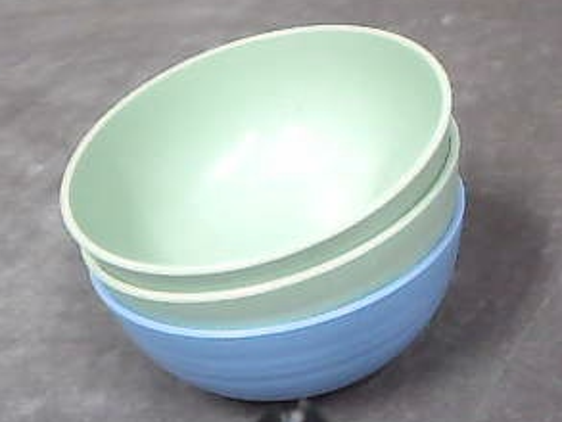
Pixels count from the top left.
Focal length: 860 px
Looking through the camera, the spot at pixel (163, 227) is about 344 mm away.
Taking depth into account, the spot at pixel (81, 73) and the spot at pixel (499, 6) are 292 mm apart.
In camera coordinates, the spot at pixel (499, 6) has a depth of 568 mm.
